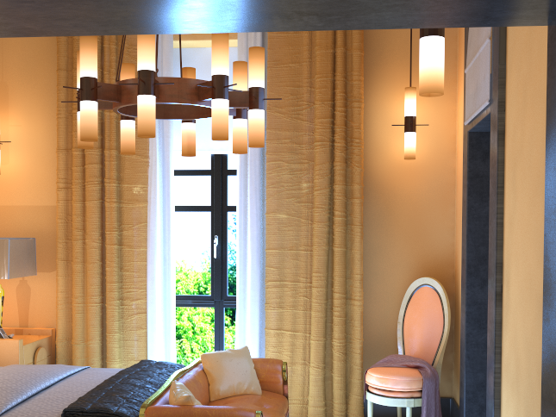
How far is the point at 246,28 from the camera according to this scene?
235cm

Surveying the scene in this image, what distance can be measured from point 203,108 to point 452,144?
2.31 meters

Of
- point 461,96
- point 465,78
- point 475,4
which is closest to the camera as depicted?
point 475,4

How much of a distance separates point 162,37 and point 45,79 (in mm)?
1043

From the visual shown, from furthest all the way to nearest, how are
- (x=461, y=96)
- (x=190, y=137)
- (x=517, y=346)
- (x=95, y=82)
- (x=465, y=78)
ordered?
(x=461, y=96)
(x=465, y=78)
(x=190, y=137)
(x=95, y=82)
(x=517, y=346)

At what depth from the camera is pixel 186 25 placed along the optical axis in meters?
2.32

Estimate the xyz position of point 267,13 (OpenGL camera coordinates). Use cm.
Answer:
(-3, 55, -219)

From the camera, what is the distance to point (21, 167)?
6283mm

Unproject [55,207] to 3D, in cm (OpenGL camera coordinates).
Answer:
(-181, 1, -625)

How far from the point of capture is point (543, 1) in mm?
2070

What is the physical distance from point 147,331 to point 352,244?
5.73ft

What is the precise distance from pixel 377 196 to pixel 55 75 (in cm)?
278

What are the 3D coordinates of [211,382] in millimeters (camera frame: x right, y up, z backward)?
(-434, -1140, -4929)

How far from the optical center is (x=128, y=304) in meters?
6.02

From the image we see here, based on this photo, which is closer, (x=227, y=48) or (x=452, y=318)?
(x=227, y=48)

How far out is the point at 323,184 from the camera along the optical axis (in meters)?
5.81

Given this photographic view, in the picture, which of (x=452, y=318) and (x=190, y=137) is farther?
(x=452, y=318)

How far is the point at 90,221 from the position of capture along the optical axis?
5979mm

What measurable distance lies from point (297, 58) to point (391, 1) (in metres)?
3.90

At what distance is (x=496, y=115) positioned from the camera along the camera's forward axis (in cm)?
410

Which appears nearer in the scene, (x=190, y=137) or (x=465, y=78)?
(x=190, y=137)

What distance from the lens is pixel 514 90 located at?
386 centimetres

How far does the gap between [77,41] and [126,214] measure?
54.7 inches
